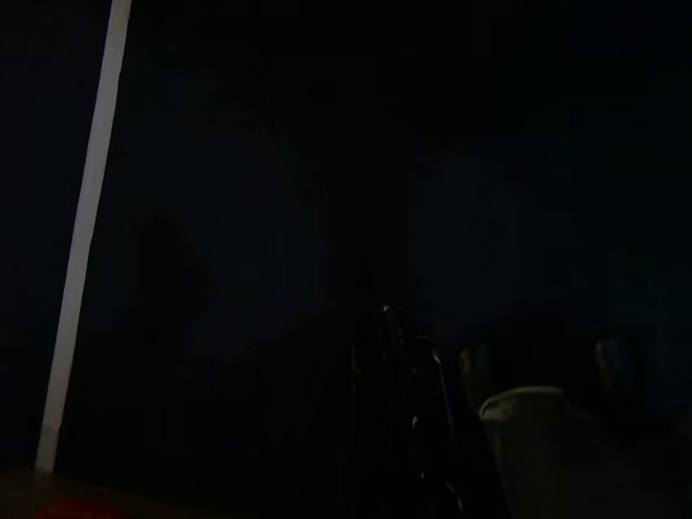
Query: Tell me how far into the scene the spot at (91, 48) sits, measured from the camera.
Result: 66.2 cm.
Query: Find a pale vertical strip and give the pixel.
Result: (85, 220)
